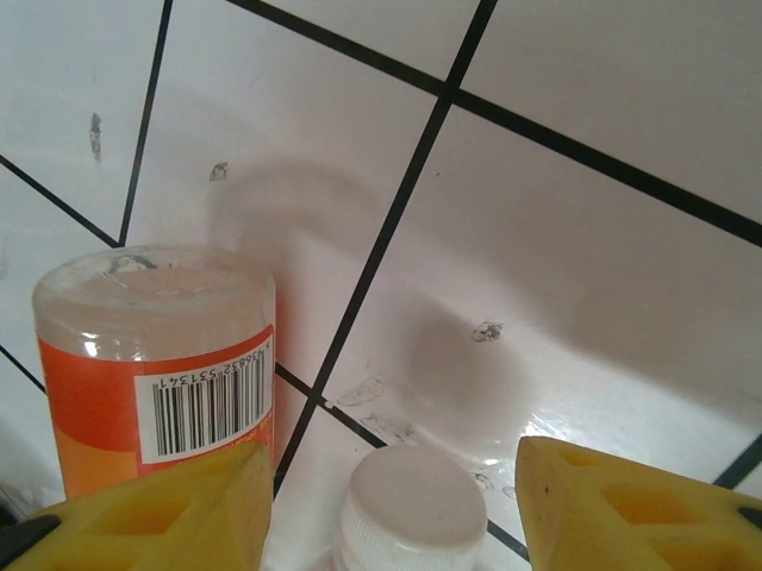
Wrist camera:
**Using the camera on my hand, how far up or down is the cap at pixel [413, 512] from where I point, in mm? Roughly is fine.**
13 millimeters down relative to the gripper axis.

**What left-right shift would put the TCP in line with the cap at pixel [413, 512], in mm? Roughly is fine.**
Roughly 5 millimeters right.

